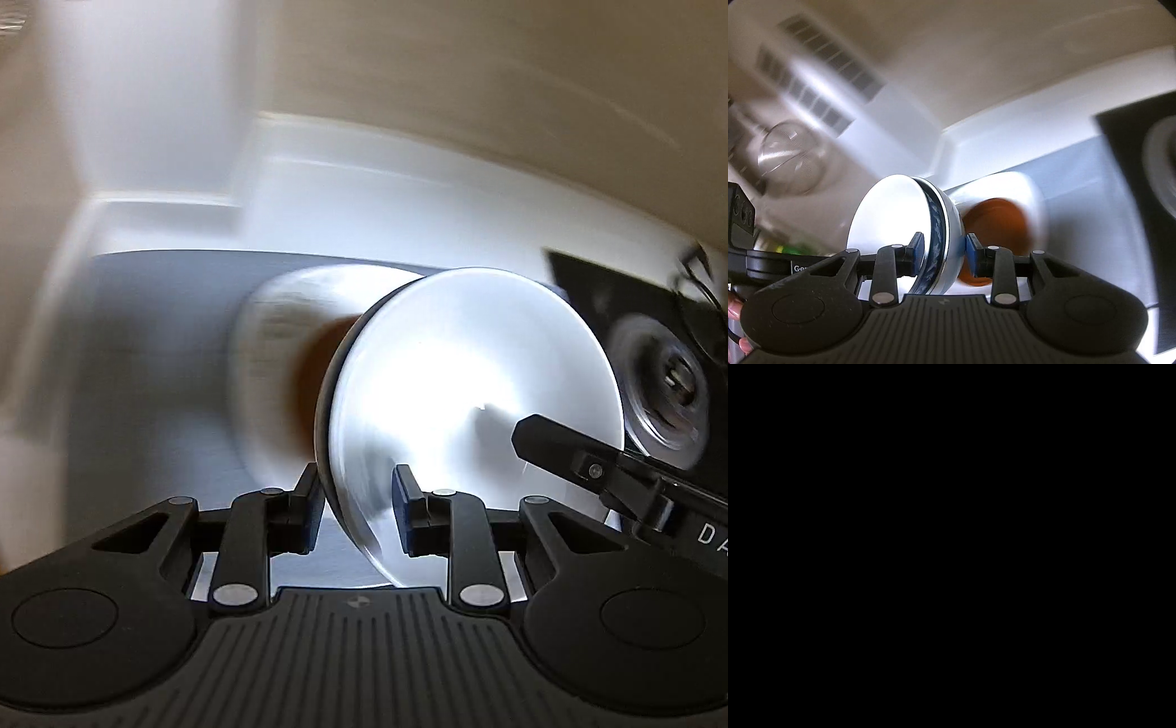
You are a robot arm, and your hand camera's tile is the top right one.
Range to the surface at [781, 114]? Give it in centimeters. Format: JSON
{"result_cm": 34.9}

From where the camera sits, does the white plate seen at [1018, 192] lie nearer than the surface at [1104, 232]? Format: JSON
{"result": false}

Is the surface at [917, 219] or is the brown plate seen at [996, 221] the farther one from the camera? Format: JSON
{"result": "brown plate seen at [996, 221]"}

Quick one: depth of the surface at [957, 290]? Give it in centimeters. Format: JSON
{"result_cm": 29.4}

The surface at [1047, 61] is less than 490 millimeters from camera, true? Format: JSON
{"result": true}

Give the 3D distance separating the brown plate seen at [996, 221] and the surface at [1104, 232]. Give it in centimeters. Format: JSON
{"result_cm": 17.0}

